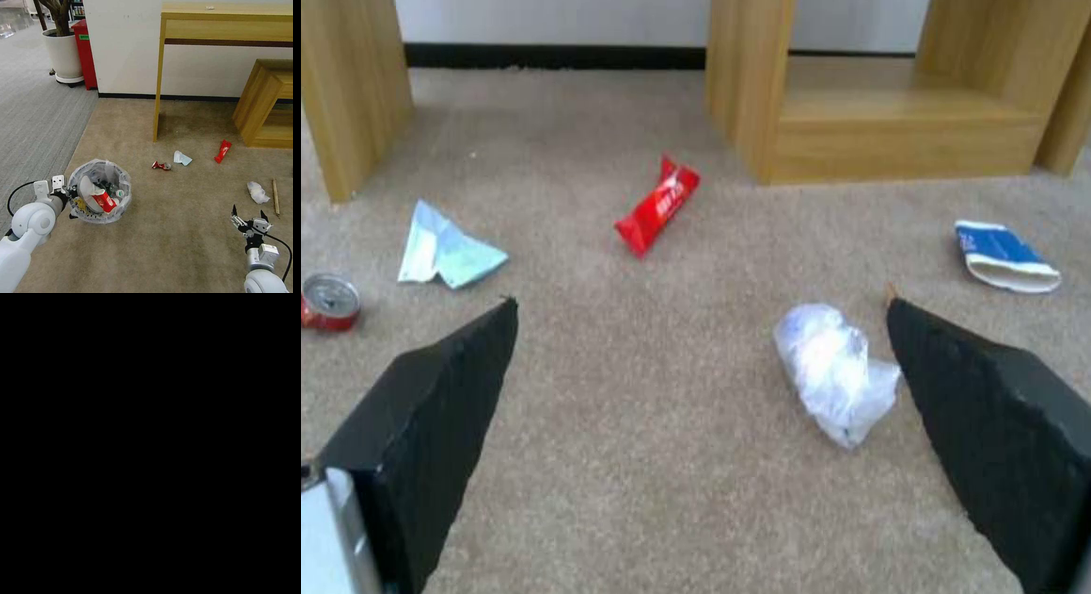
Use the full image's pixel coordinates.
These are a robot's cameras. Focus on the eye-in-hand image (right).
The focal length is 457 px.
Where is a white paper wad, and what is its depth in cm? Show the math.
Location: (836, 370)
Edges: (779, 322), (880, 416)
Size in the image = √((880 − 779)² + (416 − 322)²) = 138 px
True size ≈ 12.7 cm
Distance = focal length × true size ÷ size in the image = 457 × 12.7 ÷ 138 = 42.1 cm
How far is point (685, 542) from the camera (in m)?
0.356
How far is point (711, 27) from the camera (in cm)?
101.0
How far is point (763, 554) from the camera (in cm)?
35.2
